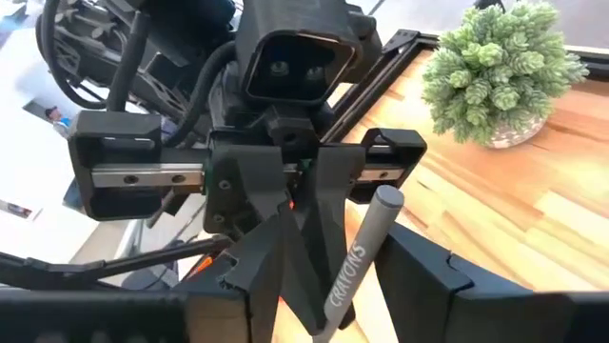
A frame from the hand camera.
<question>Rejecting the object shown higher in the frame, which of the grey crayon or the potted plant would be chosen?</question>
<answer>the grey crayon</answer>
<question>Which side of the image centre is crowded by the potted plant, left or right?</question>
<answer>right</answer>
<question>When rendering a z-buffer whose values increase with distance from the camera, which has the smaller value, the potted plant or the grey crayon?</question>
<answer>the grey crayon</answer>
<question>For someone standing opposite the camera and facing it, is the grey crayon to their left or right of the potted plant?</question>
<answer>right</answer>
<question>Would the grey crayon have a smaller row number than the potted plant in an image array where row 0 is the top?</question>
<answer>no</answer>
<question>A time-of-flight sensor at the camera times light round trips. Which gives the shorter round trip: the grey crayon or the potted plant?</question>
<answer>the grey crayon</answer>
